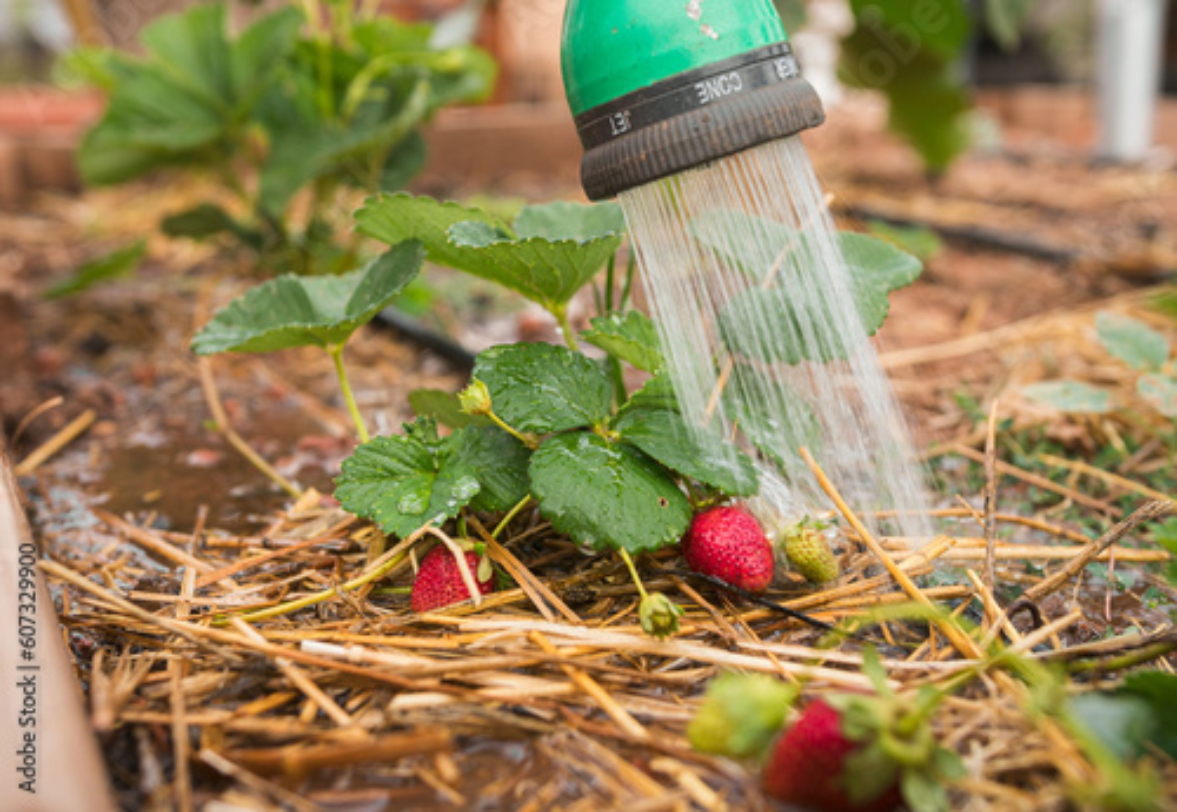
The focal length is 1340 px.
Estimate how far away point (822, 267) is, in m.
0.351
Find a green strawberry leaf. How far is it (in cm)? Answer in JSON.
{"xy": [502, 245], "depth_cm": 33.8}
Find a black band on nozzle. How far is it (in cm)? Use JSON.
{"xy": [695, 121], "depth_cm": 32.1}
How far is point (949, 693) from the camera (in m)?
0.300
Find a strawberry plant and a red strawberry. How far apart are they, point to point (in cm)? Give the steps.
Strawberry plant: at (533, 391), depth: about 34.8 cm
Red strawberry: at (730, 549), depth: about 33.6 cm
Offset across the image: about 6.4 cm
Depth offset = 34.8 - 33.6 = 1.2 cm
Total distance = sqrt(offset across the image^2 + depth offset^2) = sqrt(6.4^2 + 1.2^2) = 6.5 cm
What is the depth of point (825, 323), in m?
0.350
